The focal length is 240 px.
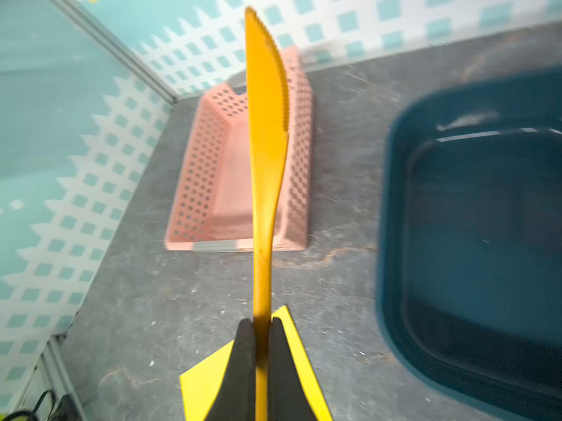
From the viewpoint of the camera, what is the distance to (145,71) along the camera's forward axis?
660mm

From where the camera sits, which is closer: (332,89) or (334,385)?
(334,385)

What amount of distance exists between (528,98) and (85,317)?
83.8 centimetres

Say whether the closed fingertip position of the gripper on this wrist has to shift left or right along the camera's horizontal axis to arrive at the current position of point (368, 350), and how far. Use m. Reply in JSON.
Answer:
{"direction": "right", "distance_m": 0.099}

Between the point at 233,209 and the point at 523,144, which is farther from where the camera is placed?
the point at 233,209

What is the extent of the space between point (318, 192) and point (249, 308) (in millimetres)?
185

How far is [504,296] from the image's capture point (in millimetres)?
224

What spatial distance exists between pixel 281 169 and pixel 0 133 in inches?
29.49

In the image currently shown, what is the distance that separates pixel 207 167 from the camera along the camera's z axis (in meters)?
0.438

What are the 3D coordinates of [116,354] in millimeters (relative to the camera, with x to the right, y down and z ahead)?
(-323, 262, 444)

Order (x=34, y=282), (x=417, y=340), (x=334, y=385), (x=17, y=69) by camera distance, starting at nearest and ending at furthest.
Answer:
(x=417, y=340)
(x=334, y=385)
(x=17, y=69)
(x=34, y=282)

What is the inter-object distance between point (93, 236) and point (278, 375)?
0.790 m

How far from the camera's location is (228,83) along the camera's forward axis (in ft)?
1.375

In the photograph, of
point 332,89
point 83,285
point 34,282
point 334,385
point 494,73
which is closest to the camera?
point 334,385

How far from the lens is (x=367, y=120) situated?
1.143 ft

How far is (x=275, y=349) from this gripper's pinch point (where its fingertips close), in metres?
0.021

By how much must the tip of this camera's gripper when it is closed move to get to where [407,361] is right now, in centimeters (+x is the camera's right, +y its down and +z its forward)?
(10.3, 5.9, 9.4)

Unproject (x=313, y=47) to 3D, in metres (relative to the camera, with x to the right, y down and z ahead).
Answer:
(0.059, -0.290, 0.443)

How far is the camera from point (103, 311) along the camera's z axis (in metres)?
0.513

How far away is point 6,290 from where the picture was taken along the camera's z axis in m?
0.511

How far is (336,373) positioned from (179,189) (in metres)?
0.323

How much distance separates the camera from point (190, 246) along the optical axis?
0.321 m

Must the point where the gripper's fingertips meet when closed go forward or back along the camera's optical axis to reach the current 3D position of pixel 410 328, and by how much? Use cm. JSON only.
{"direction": "forward", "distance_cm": 15.0}

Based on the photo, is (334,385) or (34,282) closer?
(334,385)

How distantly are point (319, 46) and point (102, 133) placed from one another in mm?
610

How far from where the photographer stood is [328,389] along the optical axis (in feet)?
0.866

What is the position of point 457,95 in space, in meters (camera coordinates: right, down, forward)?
(0.168, -0.105, 0.238)
